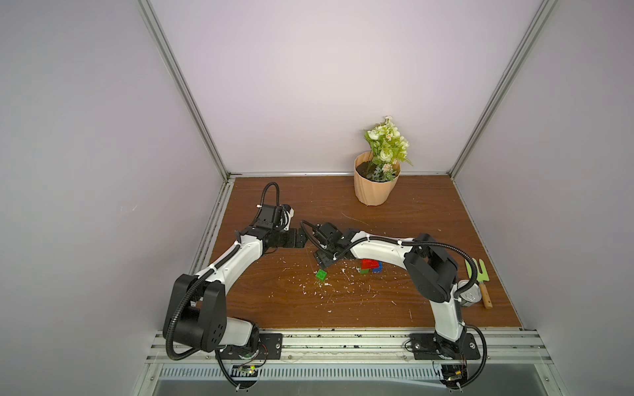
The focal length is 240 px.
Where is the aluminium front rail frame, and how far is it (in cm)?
(300, 348), 76.1 cm
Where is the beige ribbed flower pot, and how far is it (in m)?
(369, 192), 1.003 m
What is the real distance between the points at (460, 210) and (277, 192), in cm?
86.5
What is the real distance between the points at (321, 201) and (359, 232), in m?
0.477
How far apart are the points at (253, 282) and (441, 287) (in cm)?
65.2
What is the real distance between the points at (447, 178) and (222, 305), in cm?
119.4
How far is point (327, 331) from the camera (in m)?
0.785
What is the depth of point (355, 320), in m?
0.801
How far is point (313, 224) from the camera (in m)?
0.838
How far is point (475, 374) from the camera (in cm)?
69.0
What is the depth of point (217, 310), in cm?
43.6
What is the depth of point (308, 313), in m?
0.819
